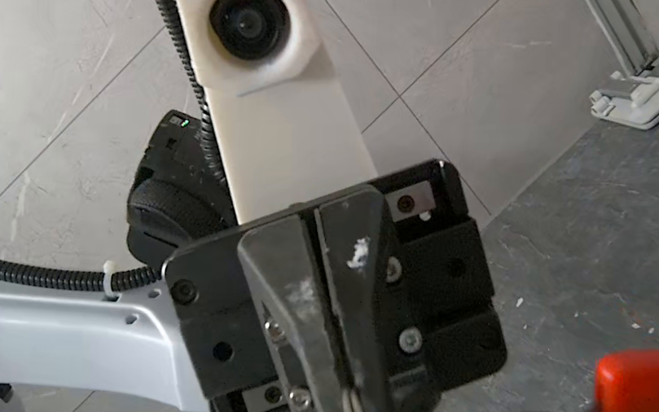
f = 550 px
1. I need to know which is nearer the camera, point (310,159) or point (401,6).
Point (310,159).
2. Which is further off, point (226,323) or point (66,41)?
Point (66,41).
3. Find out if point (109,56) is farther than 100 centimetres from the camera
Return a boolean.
False
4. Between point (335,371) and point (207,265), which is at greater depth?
Point (207,265).
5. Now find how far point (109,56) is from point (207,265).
56.9 centimetres.
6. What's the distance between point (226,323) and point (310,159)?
5.5 centimetres.
